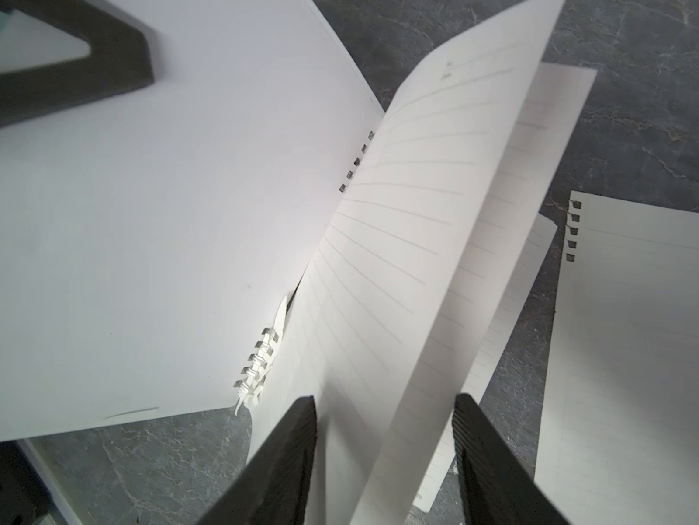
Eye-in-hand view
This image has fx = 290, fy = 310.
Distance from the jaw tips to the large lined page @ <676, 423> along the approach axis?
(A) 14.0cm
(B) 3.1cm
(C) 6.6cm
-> (C) 6.6cm
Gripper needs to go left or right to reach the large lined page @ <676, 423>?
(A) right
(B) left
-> (A) right
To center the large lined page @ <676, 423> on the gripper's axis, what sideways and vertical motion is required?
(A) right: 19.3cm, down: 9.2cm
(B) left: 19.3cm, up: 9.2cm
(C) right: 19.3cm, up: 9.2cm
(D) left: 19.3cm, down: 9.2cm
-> (A) right: 19.3cm, down: 9.2cm
